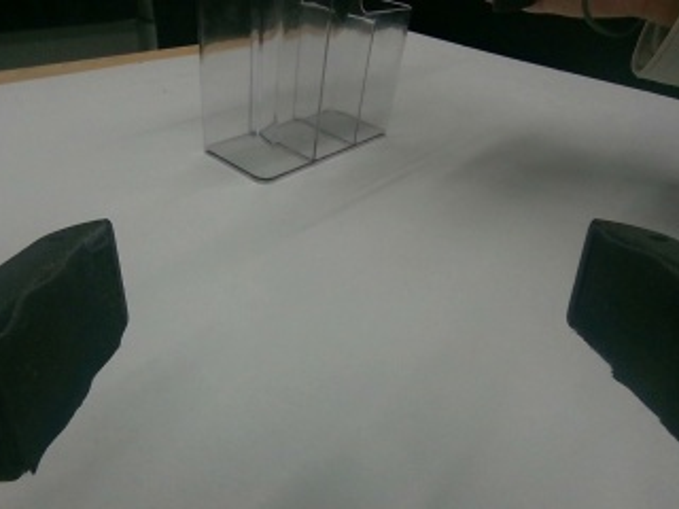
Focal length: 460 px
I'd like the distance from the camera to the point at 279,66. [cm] The point at 279,66 has a depth from the camera of 24.7 cm.
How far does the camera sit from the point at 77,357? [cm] The estimated depth of the point at 77,357 from the camera is 7.0 cm.
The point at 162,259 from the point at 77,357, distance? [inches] The distance separating the point at 162,259 and the point at 77,357 is roughly 5.4 in.
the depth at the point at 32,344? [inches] The point at 32,344 sits 2.4 in from the camera.
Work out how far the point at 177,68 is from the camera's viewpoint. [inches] From the lens, the point at 177,68 is about 16.4 in away.
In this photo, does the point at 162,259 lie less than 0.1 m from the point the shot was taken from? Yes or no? No
